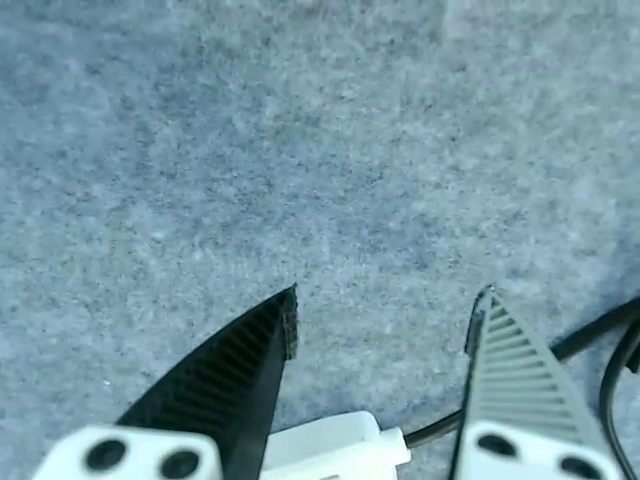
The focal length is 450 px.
Q: Can you tell how far the surface at 394,402 is from the camera?
A: 15.3 cm
Q: Estimate, in the real 3D scene, the distance from the surface at 86,411 to the surface at 570,310.
A: 16.6 cm
Q: Is the surface at 60,344 nearer the camera than the surface at 383,72 is? Return a boolean.
A: false
Q: Let me know the depth of the surface at 86,411.
A: 16.2 cm
Q: Checking: how far is the surface at 319,313 from the surface at 60,344?
A: 8.9 cm
Q: Now find how far the surface at 383,72 is from the surface at 352,237.
A: 4.6 cm
